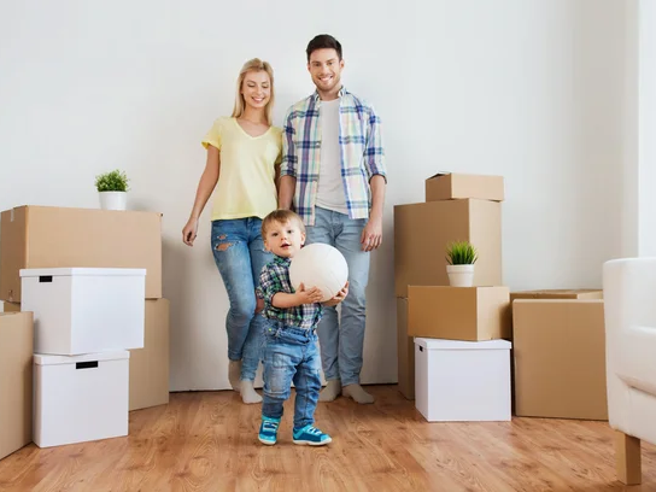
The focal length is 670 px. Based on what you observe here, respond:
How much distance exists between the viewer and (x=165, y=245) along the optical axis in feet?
9.90

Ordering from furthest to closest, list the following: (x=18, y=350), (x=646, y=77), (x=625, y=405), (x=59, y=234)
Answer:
(x=646, y=77) → (x=59, y=234) → (x=18, y=350) → (x=625, y=405)

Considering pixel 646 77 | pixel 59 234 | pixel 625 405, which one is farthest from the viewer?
pixel 646 77

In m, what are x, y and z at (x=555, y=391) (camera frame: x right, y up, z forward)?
(0.82, -0.52, 2.40)

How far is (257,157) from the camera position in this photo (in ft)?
9.24

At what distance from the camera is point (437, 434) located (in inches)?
84.9

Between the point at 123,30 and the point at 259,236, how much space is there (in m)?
1.16

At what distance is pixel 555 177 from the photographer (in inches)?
128

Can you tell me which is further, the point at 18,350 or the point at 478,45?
the point at 478,45

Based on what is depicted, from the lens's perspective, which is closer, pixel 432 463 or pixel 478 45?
pixel 432 463

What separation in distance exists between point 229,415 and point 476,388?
35.9 inches

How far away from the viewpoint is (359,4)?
3.18m

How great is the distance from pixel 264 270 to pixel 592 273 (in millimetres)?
1904

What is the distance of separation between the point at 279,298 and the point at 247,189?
2.86 feet

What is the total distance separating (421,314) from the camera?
2.54 m

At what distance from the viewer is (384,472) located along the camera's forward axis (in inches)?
68.1

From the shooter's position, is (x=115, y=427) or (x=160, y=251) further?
(x=160, y=251)

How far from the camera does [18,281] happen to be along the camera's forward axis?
7.95ft

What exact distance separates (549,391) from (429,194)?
3.13 feet

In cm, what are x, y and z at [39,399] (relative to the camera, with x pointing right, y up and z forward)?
(-89, -47, 207)

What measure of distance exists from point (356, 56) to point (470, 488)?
2183mm

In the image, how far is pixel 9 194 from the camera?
116 inches

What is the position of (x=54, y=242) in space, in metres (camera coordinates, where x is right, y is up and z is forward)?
(-0.99, 0.01, 2.43)
